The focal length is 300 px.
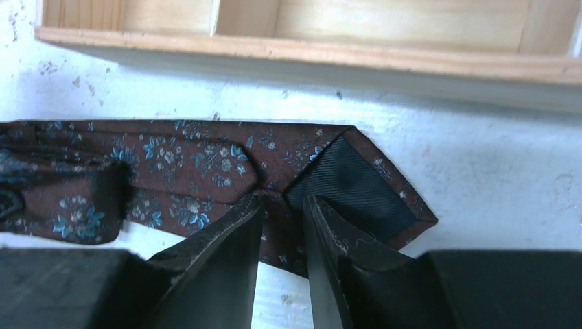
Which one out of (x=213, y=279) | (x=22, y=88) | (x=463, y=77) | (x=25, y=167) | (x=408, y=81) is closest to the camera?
(x=213, y=279)

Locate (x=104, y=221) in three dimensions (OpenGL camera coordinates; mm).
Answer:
(-113, -36, -182)

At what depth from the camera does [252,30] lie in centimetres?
13.3

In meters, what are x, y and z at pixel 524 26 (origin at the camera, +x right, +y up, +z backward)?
(0.091, 0.053, -0.114)

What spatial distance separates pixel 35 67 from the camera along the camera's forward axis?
0.754 feet

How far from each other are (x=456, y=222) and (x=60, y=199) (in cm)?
21.3

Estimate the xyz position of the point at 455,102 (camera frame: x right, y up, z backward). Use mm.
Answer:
(71, 26, -127)

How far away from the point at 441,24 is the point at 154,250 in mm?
203

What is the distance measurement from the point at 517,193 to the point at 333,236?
0.284 ft

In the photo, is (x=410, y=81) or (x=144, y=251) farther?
(x=144, y=251)

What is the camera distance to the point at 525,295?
0.030 metres

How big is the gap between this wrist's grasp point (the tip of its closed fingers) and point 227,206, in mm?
32

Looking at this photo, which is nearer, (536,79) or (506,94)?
(536,79)

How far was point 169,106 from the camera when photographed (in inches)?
7.22

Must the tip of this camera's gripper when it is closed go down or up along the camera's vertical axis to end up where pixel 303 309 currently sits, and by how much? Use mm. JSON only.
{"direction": "down", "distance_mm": 59}

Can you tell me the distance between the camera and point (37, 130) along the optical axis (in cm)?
19.7

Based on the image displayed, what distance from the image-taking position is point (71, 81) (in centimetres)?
21.6

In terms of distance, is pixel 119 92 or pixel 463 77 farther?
pixel 119 92

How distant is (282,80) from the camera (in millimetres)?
155

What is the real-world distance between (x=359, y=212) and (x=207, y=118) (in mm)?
100

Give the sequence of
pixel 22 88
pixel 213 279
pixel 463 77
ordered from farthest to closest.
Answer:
pixel 22 88, pixel 463 77, pixel 213 279

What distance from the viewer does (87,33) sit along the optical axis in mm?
137

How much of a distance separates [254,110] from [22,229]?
163mm

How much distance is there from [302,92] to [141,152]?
4.08 inches

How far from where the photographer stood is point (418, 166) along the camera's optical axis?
13.4 cm

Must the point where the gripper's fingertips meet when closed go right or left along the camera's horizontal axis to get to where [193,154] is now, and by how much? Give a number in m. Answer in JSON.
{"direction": "left", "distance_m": 0.049}

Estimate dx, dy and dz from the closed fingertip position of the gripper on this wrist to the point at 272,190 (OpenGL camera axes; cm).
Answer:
(-0.5, 0.5, -0.1)
